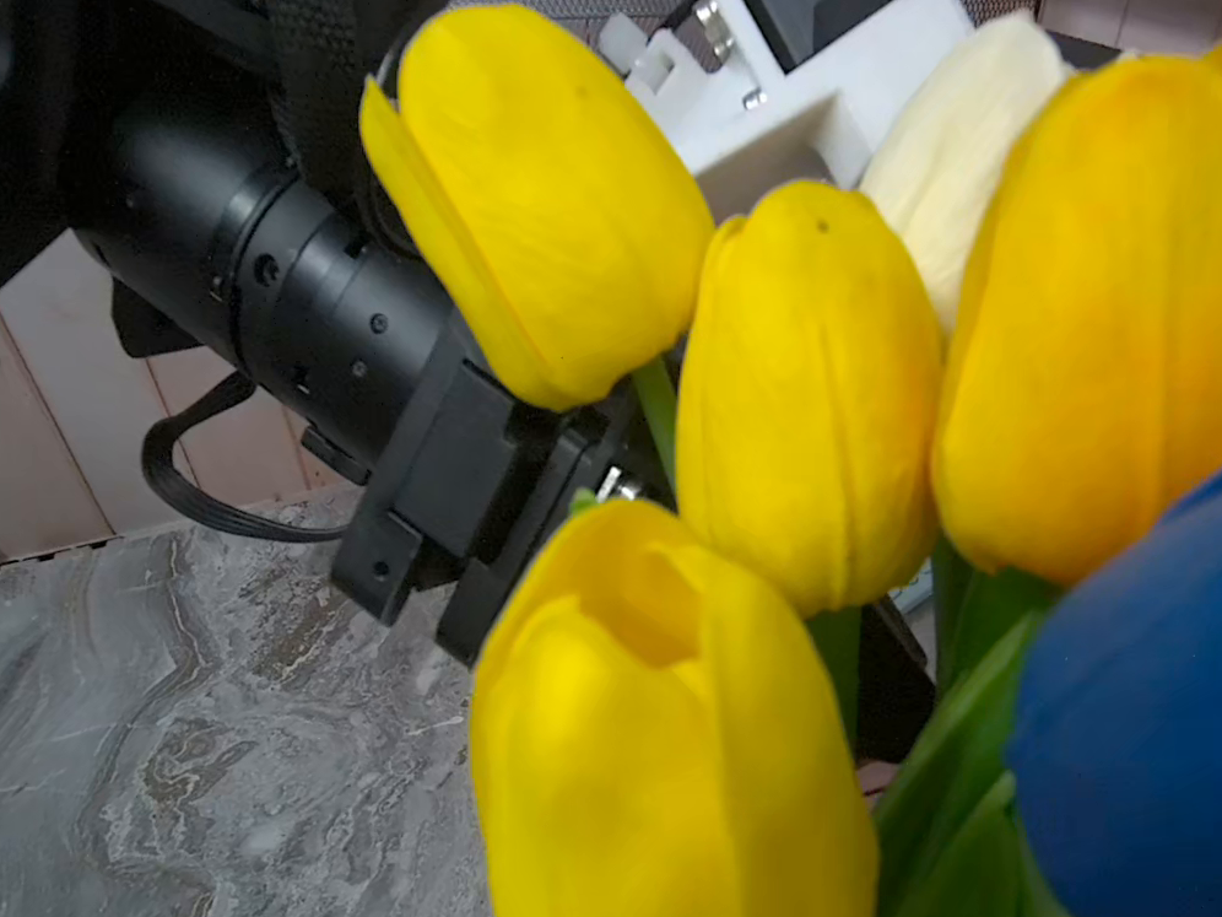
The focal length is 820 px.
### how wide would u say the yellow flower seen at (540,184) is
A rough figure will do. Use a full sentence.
Edge to edge, the yellow flower seen at (540,184) spans 3 cm.

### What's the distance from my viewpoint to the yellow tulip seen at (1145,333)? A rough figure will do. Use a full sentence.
The yellow tulip seen at (1145,333) has a depth from the camera of 7 cm.

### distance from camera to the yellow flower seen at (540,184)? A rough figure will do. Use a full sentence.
The yellow flower seen at (540,184) sits 9 cm from the camera.

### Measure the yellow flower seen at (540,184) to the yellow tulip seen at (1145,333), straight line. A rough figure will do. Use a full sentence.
From the yellow flower seen at (540,184) to the yellow tulip seen at (1145,333) it is 7 cm.

